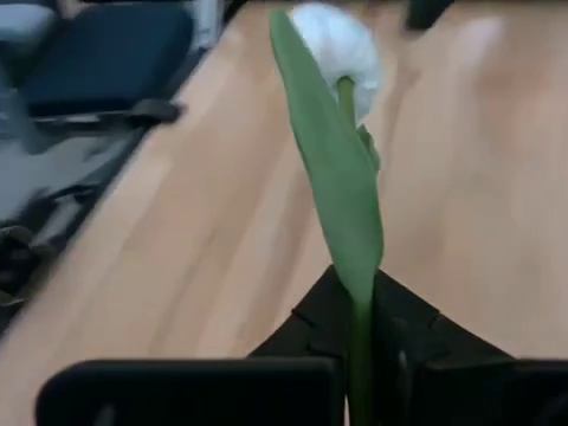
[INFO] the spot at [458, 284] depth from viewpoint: 0.234m
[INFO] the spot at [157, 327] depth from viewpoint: 0.259m
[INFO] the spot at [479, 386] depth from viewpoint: 0.038m
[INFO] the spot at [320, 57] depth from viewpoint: 0.107m
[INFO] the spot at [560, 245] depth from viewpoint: 0.235m
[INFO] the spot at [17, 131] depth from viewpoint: 1.007m
